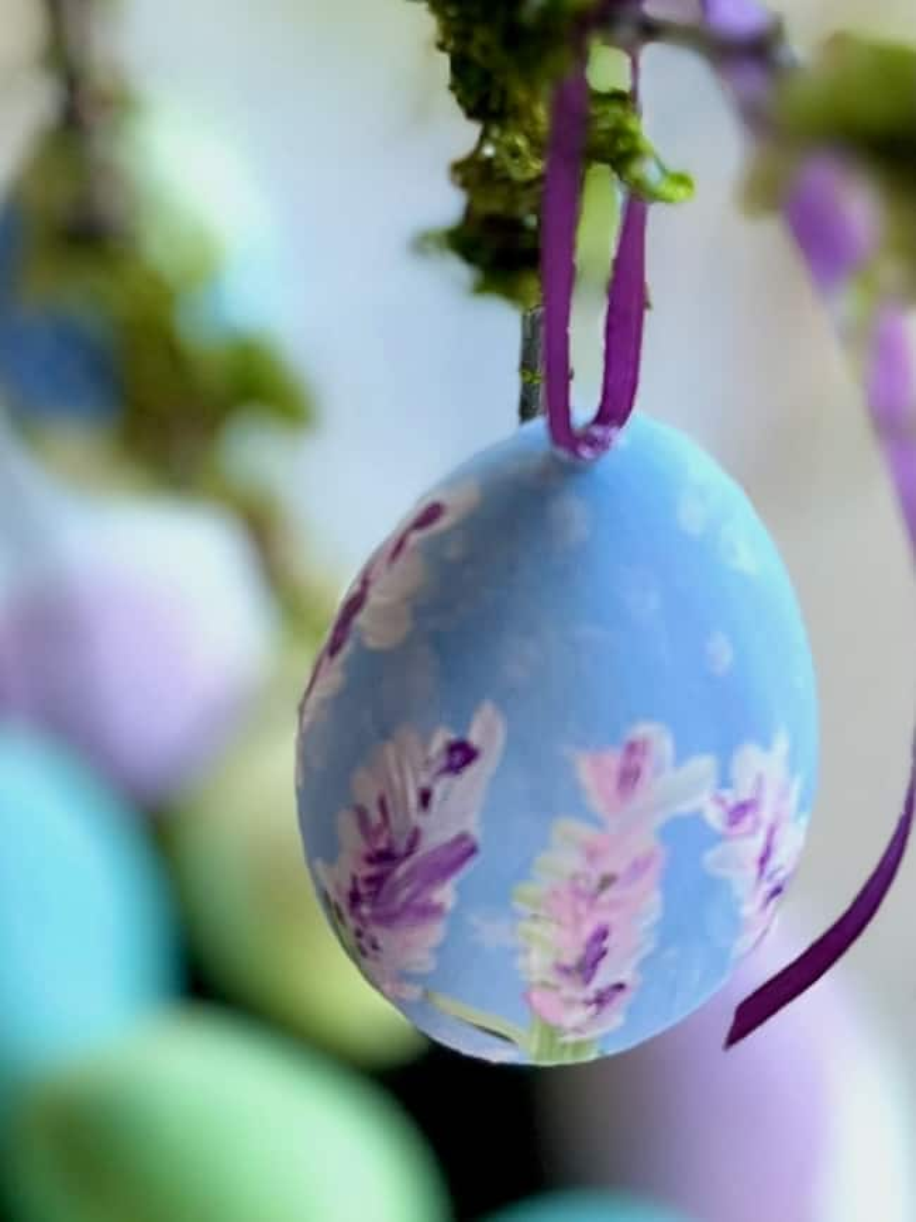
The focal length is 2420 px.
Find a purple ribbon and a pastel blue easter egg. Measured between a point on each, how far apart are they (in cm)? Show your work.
Purple ribbon: at (562, 279), depth ≈ 20.1 cm
Pastel blue easter egg: at (562, 750), depth ≈ 22.0 cm
Offset across the image ≈ 4.0 cm
Depth offset = 22.0 - 20.1 = 1.9 cm
Straight-line distance = √(offset across the image² + depth offset²) = √(4.0² + 1.9²) = 4.4 cm
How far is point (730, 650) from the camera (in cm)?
22.4
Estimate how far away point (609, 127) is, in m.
0.205
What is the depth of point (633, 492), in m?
0.224
